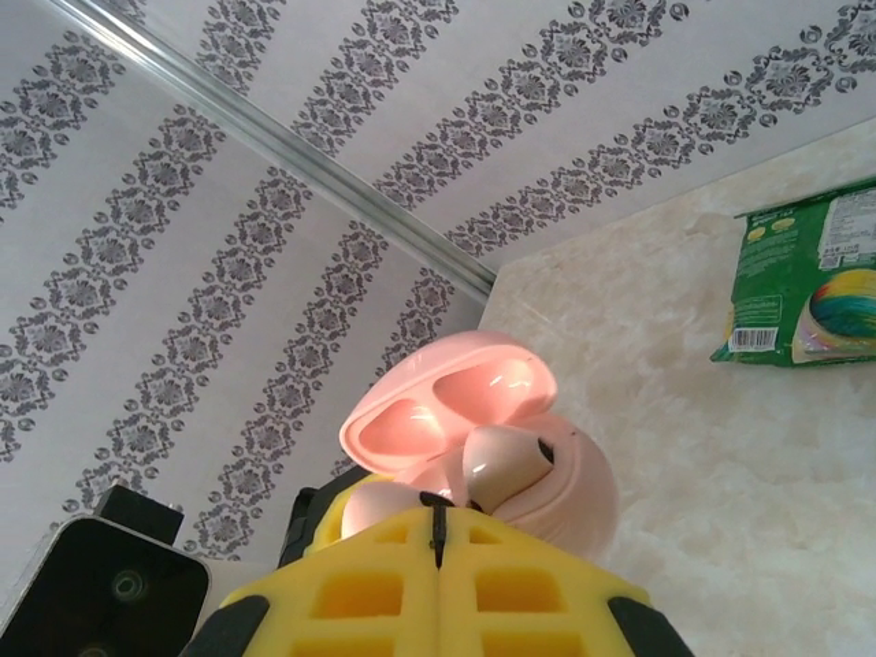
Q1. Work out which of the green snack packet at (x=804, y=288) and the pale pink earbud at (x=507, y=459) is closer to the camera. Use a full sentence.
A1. Checking the green snack packet at (x=804, y=288) against the pale pink earbud at (x=507, y=459), the one with less depth is the pale pink earbud.

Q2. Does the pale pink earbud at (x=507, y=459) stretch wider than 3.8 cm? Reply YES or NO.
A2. NO

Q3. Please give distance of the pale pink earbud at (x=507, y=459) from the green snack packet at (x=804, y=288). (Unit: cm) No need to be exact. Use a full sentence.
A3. The distance separating the pale pink earbud at (x=507, y=459) and the green snack packet at (x=804, y=288) is roughly 39 cm.

